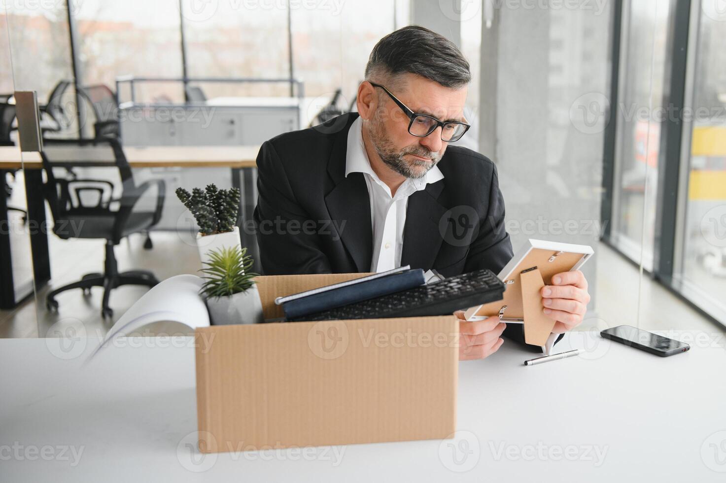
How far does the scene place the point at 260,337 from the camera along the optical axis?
2.69ft

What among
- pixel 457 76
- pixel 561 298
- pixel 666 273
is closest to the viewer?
pixel 561 298

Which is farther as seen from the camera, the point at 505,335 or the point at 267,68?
the point at 267,68

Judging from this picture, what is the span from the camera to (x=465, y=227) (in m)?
1.57

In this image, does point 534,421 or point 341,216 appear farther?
point 341,216

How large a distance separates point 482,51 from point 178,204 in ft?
5.59

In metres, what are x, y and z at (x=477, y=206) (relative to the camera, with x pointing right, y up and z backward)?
(0.29, 0.09, -1.60)

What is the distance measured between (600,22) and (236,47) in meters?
1.74

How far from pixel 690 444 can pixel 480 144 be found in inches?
91.0

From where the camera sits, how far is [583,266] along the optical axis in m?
3.17

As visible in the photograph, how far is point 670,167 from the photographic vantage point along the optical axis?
3699mm

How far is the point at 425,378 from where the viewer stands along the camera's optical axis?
871mm

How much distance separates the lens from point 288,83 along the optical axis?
10.5 ft

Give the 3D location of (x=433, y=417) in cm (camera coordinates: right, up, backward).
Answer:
(10, -25, -89)

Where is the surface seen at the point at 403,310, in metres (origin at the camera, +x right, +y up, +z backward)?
(0.06, -0.09, -0.86)

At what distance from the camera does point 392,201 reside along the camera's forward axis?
1604 mm

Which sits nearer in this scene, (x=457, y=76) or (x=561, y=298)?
(x=561, y=298)

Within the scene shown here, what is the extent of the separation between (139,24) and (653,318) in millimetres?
3007

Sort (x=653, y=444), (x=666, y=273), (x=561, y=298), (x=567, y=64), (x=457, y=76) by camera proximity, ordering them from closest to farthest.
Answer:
(x=653, y=444) → (x=561, y=298) → (x=457, y=76) → (x=567, y=64) → (x=666, y=273)

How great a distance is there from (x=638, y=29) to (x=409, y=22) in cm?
153

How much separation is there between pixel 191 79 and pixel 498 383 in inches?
101

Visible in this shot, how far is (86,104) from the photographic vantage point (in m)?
3.00

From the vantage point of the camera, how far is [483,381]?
42.6 inches
